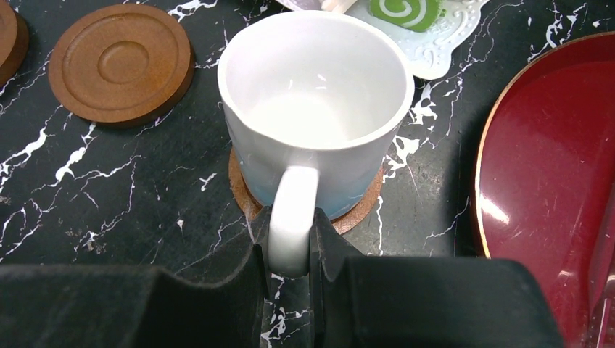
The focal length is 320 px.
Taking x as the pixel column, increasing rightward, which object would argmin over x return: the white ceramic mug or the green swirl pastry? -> The white ceramic mug
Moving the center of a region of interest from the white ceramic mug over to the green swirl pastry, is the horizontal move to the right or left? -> Right
